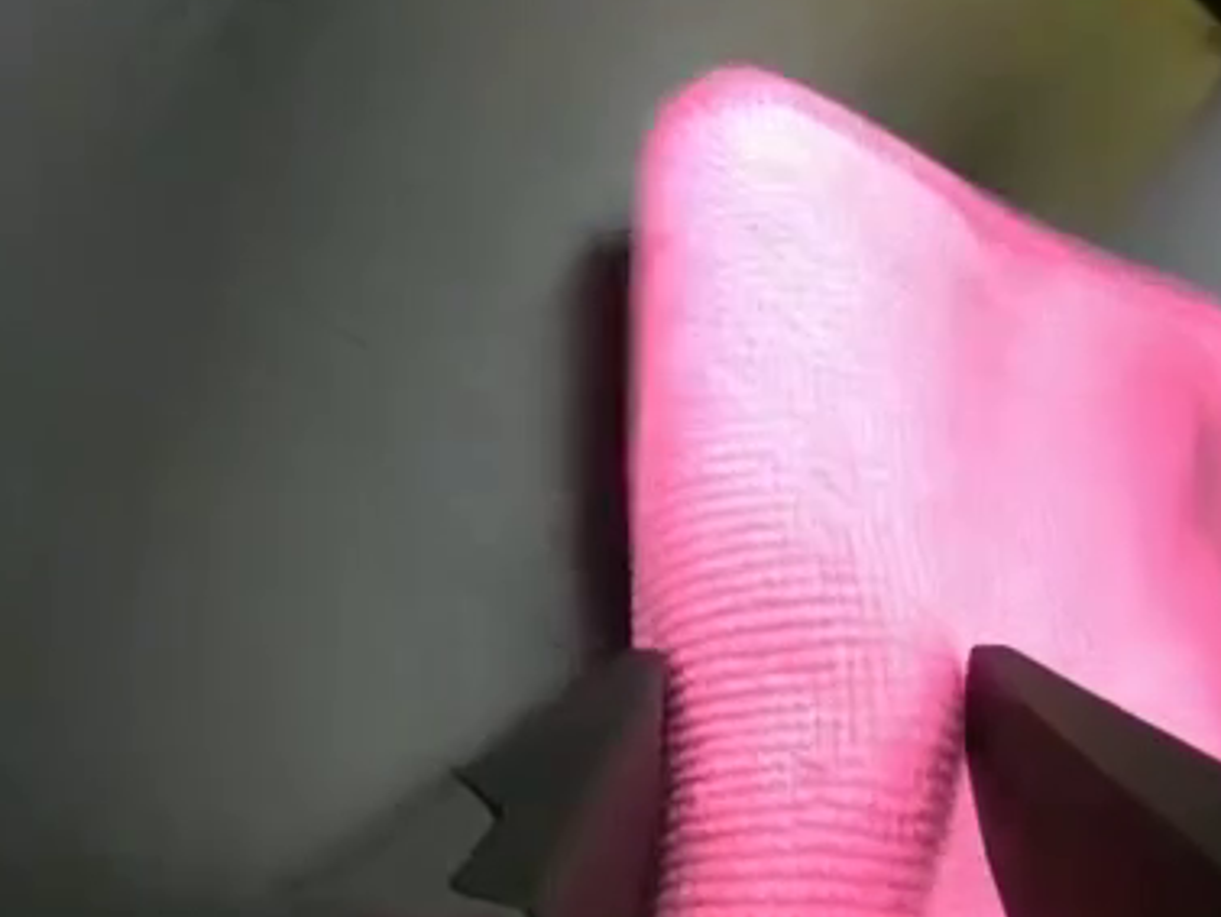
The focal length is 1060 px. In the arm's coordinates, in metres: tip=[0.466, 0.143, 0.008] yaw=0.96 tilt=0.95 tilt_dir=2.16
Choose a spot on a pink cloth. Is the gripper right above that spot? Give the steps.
Pink cloth: pixel (947, 406)
Spot straight below the gripper: (812, 689)
Error right in the picture ≈ 0.014 m
Error up in the picture ≈ 0.033 m
Picture right, in the arm's axes = (cos(yaw), sin(yaw)) = (cos(0.96), sin(0.96)) = (0.574, 0.819)
Picture up, in the arm's axes = (-sin(yaw), cos(yaw)) = (-0.819, 0.574)
Move = error right × picture right + error up × picture up = 0.014 × (0.574, 0.819) + 0.033 × (-0.819, 0.574) = (-0.019, 0.030) m
Goal = tip + move = (0.466, 0.143) + (-0.019, 0.030) = (0.447, 0.173) m
Distance to move = √((-0.019)² + 0.030²) = 0.036 m
Lined up (within 0.02 m)? 0.036 ≥ 0.02, so no
